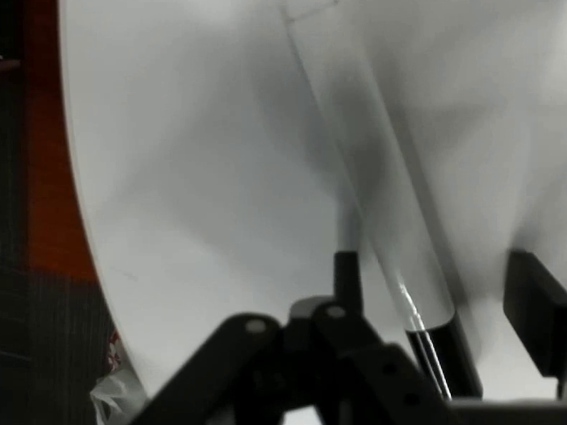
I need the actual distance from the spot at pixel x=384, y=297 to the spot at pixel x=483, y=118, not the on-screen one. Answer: Roughly 0.066 meters in a straight line.
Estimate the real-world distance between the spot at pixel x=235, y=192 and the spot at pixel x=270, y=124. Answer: 0.025 meters
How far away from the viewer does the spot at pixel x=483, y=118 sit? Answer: 0.146 meters, roughly.
